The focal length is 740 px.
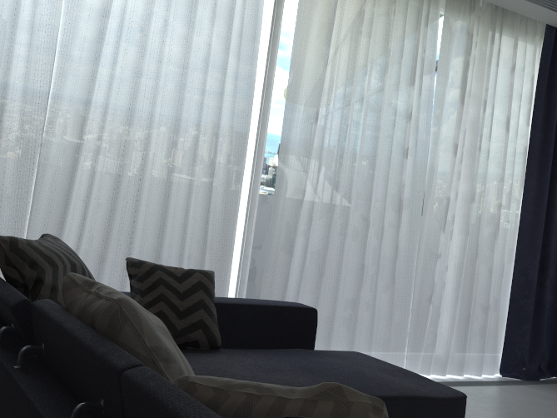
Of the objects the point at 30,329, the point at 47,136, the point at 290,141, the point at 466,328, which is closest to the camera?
the point at 30,329

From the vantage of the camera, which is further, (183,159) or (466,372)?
(466,372)

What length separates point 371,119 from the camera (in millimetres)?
4523

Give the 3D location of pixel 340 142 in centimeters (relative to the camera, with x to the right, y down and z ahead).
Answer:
(37, -40, 438)

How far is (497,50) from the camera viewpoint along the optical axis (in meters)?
5.03

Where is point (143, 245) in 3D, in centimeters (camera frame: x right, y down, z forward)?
(-71, 19, 394)

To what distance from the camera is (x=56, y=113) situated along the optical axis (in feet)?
11.9

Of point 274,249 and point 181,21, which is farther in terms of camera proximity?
point 274,249

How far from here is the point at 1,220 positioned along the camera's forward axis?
3.57 meters

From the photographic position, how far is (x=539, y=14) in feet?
16.4

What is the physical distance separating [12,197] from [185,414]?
8.68 feet

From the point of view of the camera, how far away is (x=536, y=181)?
528cm

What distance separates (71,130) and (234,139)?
2.94 ft

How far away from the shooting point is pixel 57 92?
3626mm

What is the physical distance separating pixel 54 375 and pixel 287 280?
234 cm

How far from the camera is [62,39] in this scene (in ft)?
11.9

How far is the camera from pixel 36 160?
360 centimetres

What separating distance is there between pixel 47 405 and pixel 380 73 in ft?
10.7

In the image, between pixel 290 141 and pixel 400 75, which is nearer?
pixel 290 141

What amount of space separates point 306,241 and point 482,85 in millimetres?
1733

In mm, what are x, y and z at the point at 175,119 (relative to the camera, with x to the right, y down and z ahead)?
(-547, -476, 3904)

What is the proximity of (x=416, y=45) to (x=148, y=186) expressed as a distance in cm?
195

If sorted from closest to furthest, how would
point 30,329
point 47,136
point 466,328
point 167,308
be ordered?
point 30,329, point 167,308, point 47,136, point 466,328
